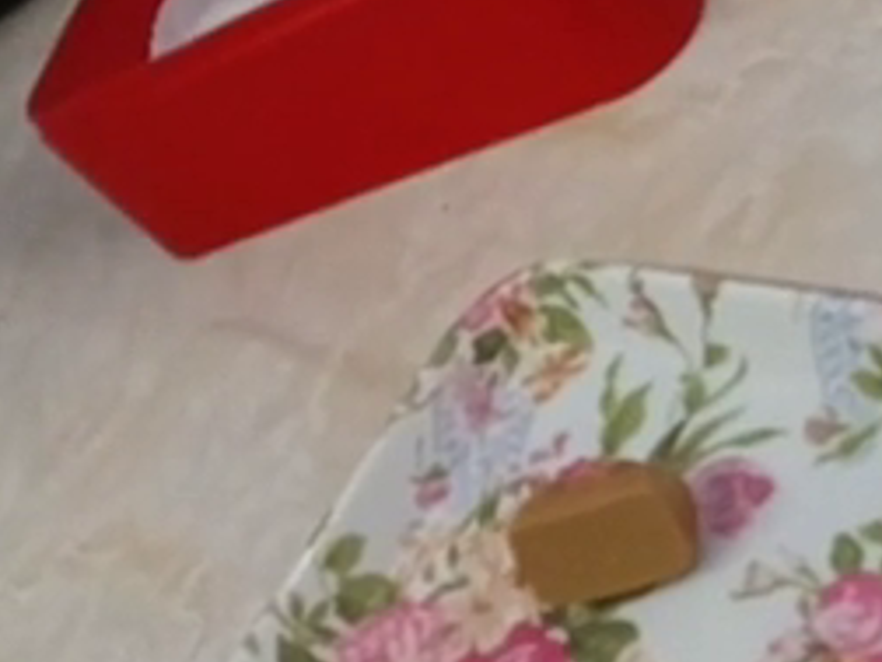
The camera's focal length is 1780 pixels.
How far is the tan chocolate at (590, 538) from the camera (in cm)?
31.9
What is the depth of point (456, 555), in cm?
34.9
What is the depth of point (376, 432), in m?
0.39
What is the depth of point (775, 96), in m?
0.37
